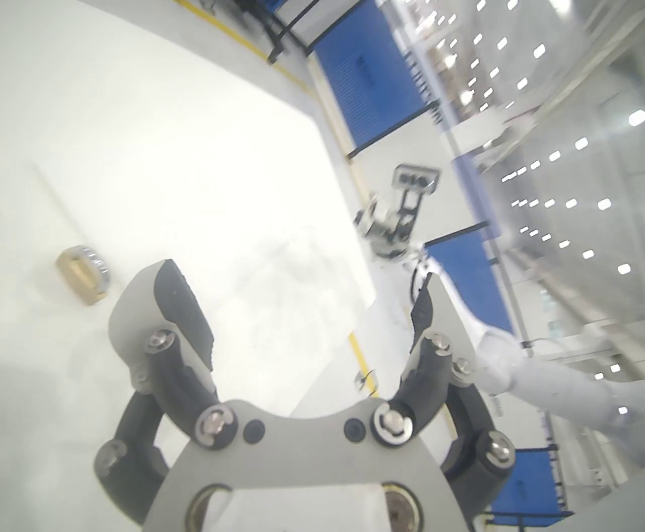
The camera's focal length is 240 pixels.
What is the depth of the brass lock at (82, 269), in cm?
18.9
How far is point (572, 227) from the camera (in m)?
4.142
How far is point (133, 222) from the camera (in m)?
0.244
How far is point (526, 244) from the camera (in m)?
4.611
